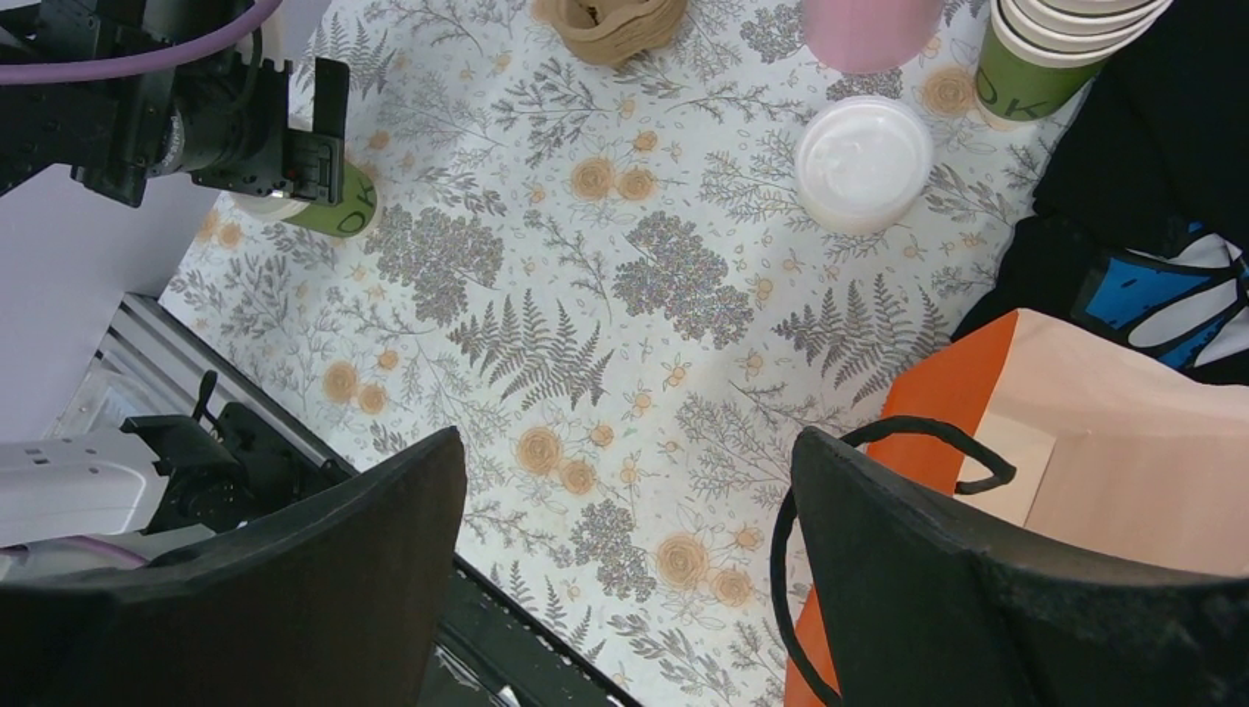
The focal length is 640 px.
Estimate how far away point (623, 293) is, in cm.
53.3
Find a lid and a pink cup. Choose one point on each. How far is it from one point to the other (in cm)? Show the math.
Lid: at (865, 146), depth ≈ 45.5 cm
Pink cup: at (869, 36), depth ≈ 45.7 cm
Gap in the image plane ≈ 8.1 cm
Depth gap = 45.7 − 45.5 = 0.2 cm
Total distance = √(gap in the image plane² + depth gap²) = √(8.1² + 0.2²) = 8.1 cm
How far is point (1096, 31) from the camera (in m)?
0.338
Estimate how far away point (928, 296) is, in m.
0.466
